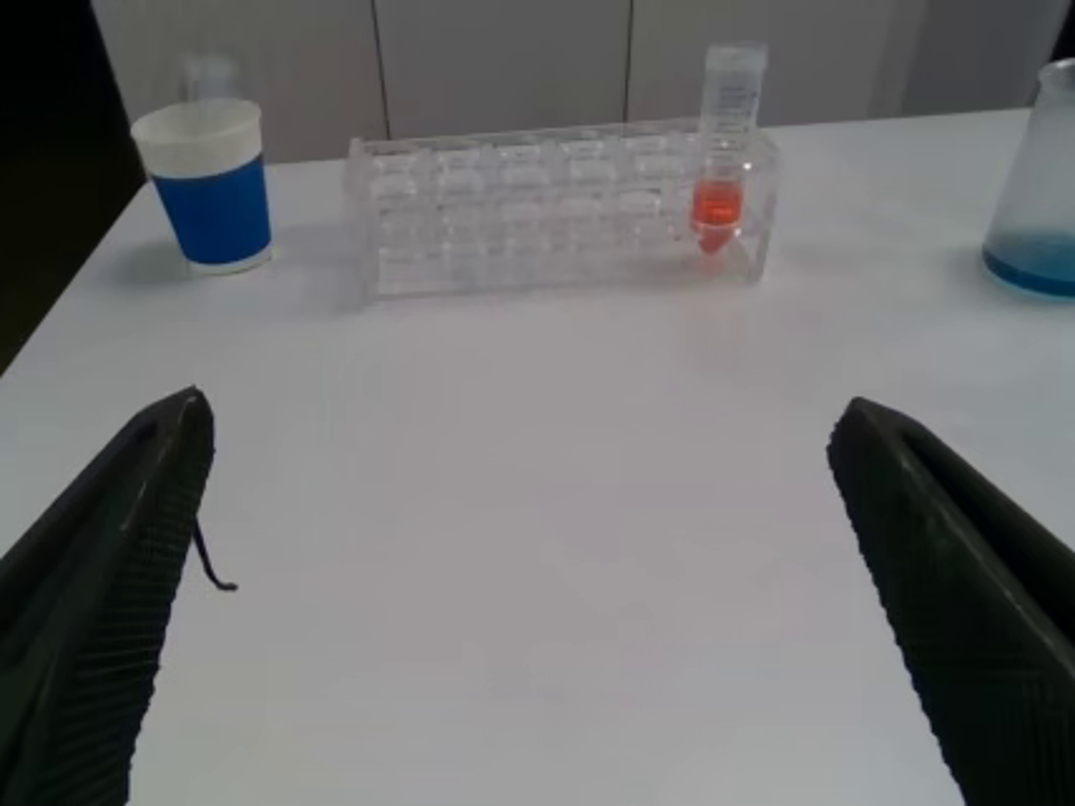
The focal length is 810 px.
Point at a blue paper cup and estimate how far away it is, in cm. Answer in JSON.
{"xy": [199, 141], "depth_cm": 46.7}
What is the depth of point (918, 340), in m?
0.418
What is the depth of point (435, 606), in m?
0.312
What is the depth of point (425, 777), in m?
0.261
